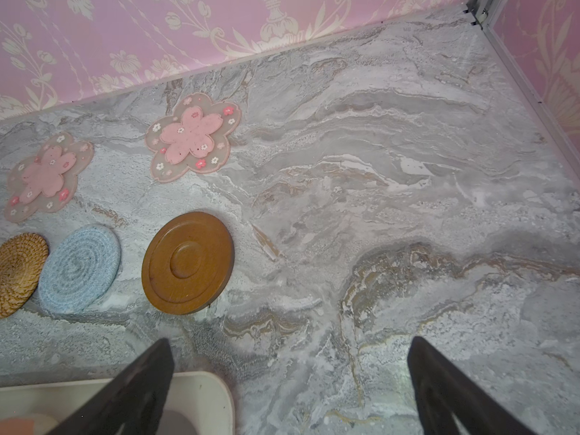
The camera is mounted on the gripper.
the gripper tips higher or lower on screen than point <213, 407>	Higher
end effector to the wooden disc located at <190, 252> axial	6.9 in
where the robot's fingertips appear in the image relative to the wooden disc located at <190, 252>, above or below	Below
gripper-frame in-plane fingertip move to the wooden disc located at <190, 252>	Left 4.4 in / down 3.2 in
